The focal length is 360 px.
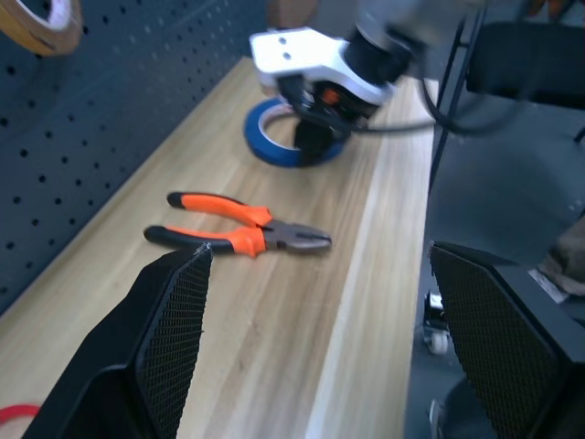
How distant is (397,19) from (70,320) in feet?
1.025

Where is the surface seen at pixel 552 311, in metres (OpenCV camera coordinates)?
(0.047, 0.016, 0.065)

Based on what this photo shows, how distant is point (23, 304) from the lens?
0.855 ft

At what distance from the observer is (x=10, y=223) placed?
9.73 inches

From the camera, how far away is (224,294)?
0.262 metres

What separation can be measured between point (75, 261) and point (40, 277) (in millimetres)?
26

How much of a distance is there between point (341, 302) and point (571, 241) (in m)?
1.073

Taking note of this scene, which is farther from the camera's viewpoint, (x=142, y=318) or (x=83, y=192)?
(x=83, y=192)

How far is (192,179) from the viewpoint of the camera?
34.8cm

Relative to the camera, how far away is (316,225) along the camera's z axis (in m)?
0.305

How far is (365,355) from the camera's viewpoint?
0.754 feet

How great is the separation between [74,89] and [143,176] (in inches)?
4.04

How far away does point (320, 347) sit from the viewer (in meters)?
0.234

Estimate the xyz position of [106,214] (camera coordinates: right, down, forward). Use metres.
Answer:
(-0.165, -0.006, 0.318)

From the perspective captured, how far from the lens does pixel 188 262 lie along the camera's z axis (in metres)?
0.085

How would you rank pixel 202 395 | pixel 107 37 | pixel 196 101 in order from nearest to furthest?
pixel 202 395 < pixel 107 37 < pixel 196 101

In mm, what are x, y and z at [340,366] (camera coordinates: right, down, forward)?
(30, 91, 226)

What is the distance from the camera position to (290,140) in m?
0.385

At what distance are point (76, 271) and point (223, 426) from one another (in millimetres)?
169

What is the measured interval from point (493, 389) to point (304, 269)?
20.5 cm

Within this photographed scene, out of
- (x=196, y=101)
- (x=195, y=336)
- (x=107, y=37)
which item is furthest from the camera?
(x=196, y=101)

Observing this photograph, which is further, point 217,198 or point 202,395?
point 217,198
